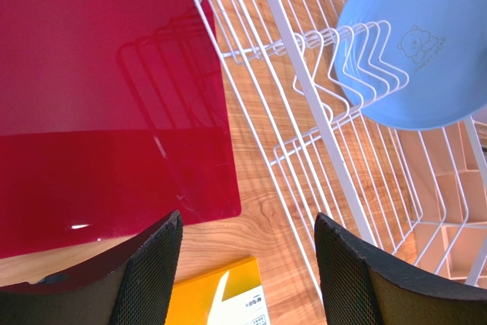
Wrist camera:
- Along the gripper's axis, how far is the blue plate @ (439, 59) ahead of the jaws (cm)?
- Approx. 26.5 centimetres
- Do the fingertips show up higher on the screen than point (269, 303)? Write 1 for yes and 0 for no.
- 1
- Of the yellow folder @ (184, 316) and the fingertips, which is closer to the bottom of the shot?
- The yellow folder @ (184, 316)
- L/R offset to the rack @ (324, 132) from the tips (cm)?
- 5.4 centimetres to the right
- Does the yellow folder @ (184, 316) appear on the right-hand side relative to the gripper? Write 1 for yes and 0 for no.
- 0
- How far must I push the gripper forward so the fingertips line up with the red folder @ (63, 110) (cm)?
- Approx. 10.0 centimetres
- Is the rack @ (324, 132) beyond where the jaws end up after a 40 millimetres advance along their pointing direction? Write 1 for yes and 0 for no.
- 1
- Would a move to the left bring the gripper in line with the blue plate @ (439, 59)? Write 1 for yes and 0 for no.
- 0
